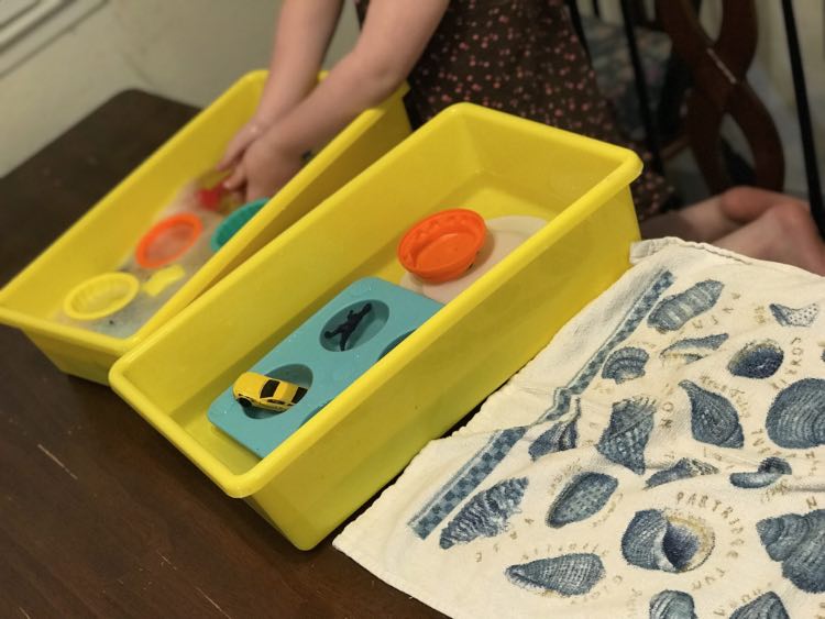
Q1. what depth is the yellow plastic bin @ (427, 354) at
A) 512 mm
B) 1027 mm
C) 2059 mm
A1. B

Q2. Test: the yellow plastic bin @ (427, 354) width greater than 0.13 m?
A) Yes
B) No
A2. A

